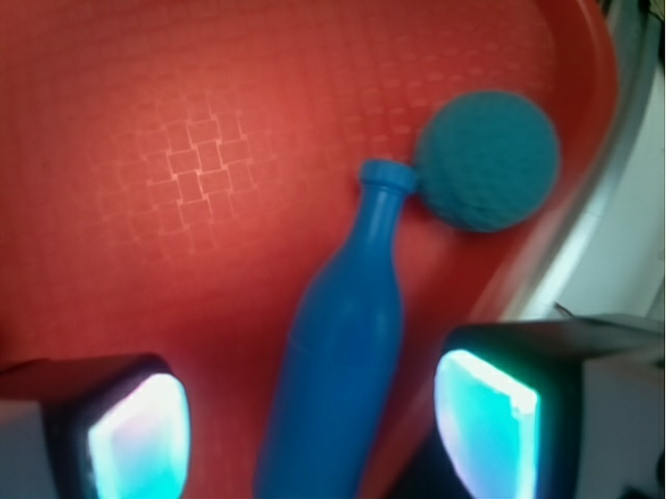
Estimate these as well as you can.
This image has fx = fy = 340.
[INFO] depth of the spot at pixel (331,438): 9.4 cm
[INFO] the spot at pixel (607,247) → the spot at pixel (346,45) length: 14.5 cm
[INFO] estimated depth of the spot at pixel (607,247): 14.8 cm
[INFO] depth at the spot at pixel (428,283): 12.4 cm
